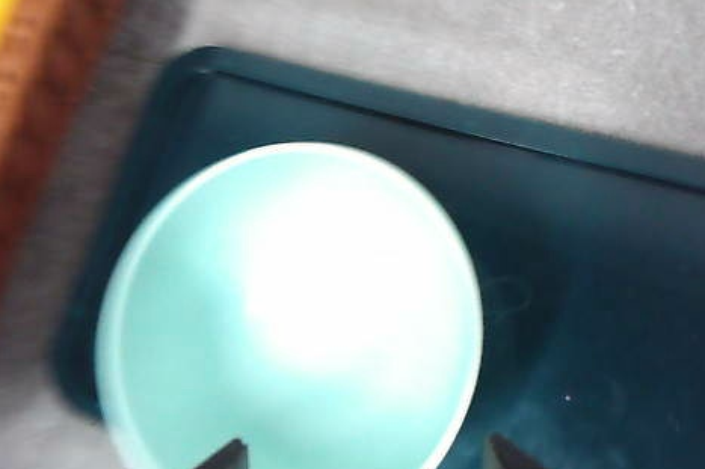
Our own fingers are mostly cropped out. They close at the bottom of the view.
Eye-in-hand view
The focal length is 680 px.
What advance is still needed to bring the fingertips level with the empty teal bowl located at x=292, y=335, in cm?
13.0 centimeters
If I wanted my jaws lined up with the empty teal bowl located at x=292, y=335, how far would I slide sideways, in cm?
2.7 centimeters left
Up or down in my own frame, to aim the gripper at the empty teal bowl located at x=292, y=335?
down
